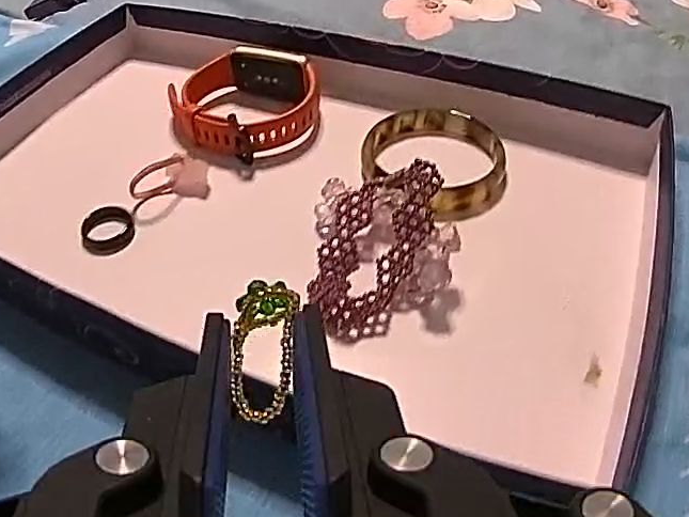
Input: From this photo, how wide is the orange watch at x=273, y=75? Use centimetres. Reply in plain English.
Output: In reality, the orange watch at x=273, y=75 is 7 centimetres wide.
